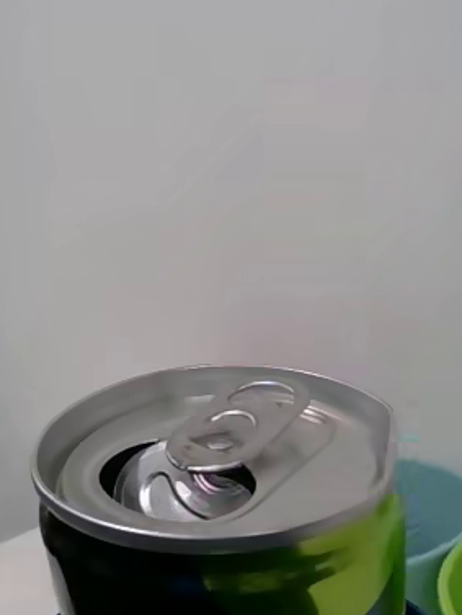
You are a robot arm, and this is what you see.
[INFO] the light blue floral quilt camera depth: Not visible
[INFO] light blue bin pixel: [435, 513]
